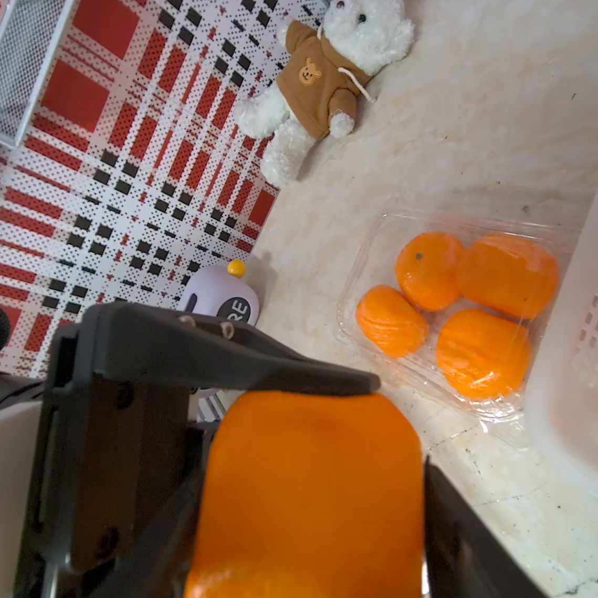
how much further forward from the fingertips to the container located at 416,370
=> 9.6 in
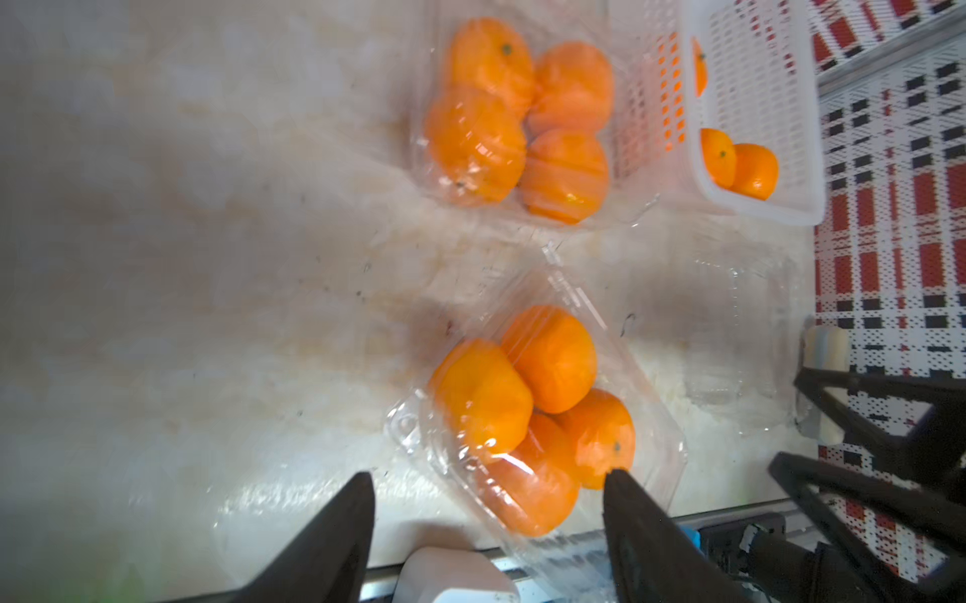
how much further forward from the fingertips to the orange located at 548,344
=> 5.2 in
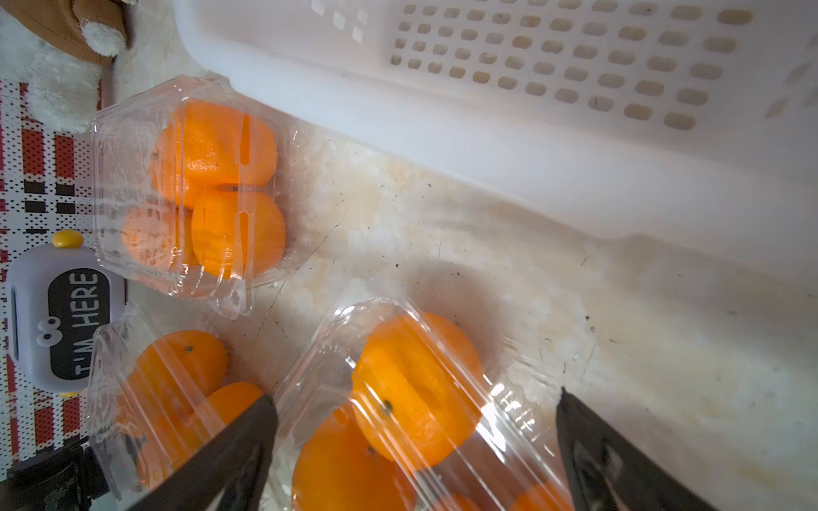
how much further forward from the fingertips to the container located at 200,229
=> 5.8 in
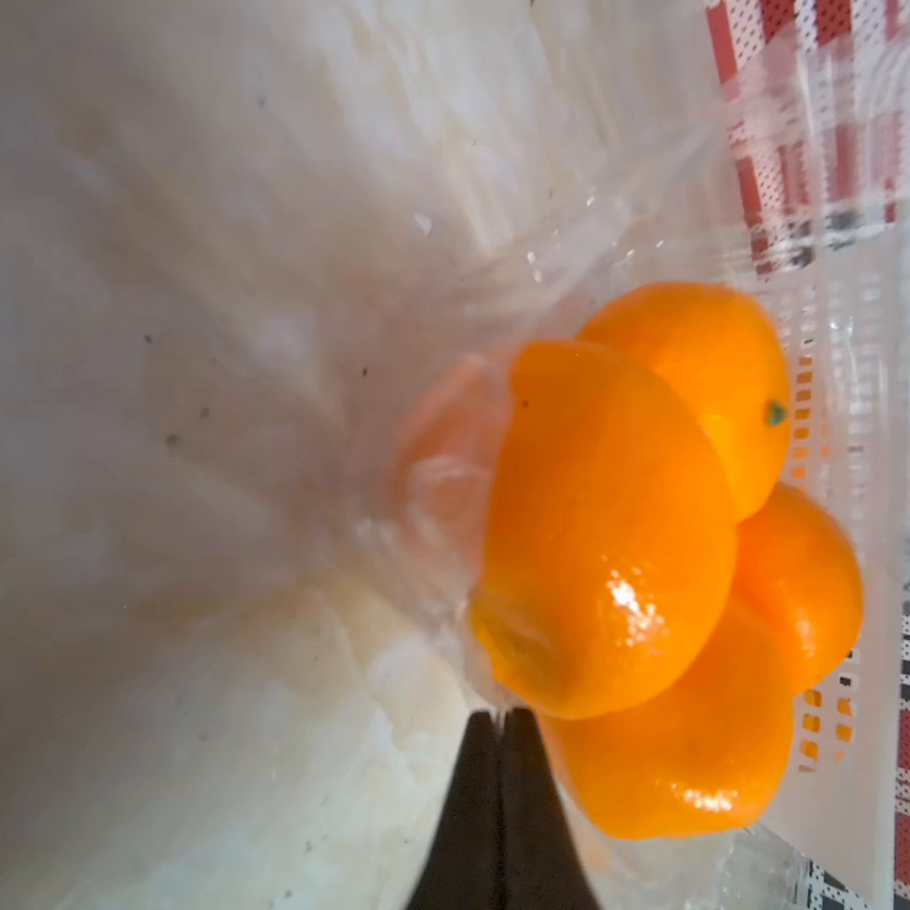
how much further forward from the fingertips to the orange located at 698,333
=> 3.0 in
